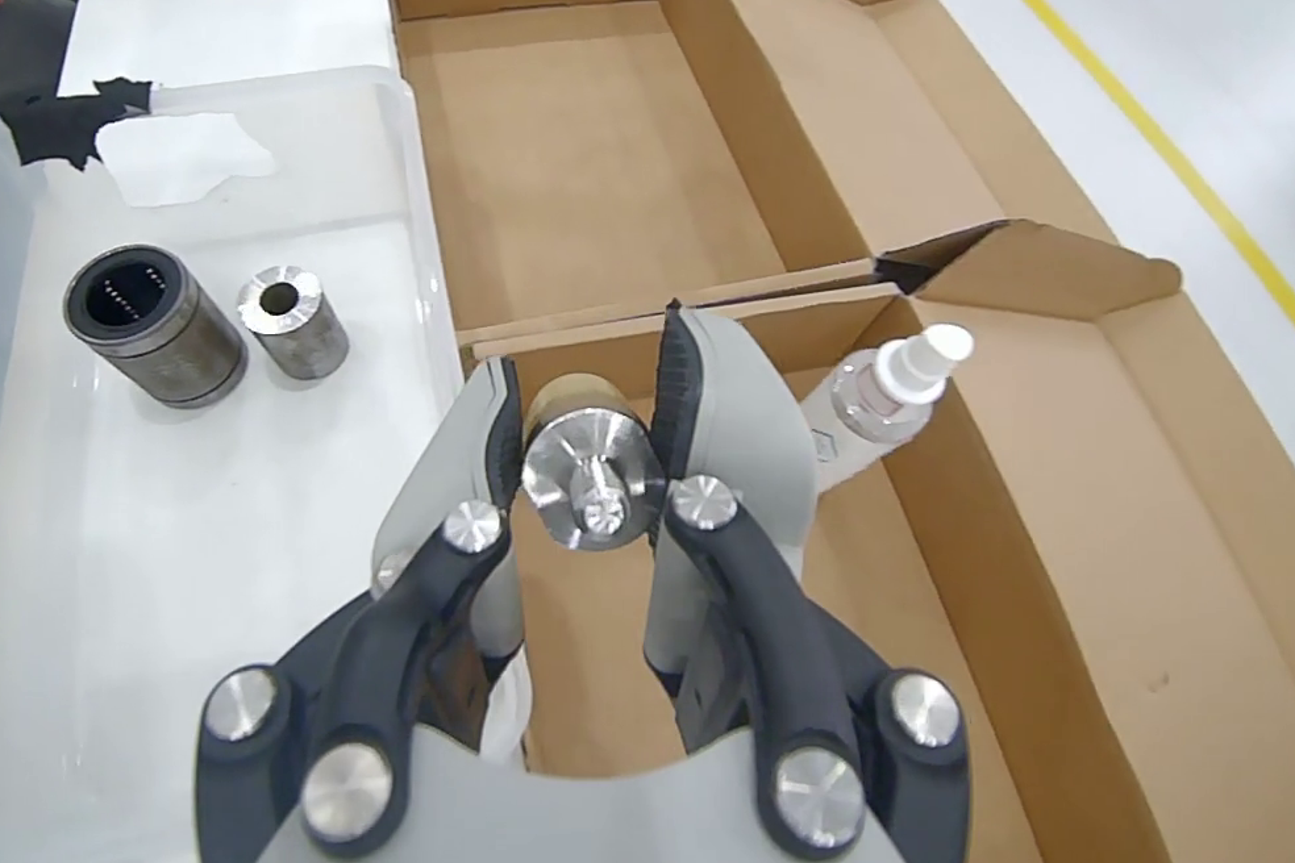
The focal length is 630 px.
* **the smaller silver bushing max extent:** 6 cm
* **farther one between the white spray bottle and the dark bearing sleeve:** the dark bearing sleeve
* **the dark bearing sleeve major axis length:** 8 cm
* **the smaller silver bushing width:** 3 cm
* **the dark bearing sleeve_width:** 5 cm
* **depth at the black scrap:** 27 cm
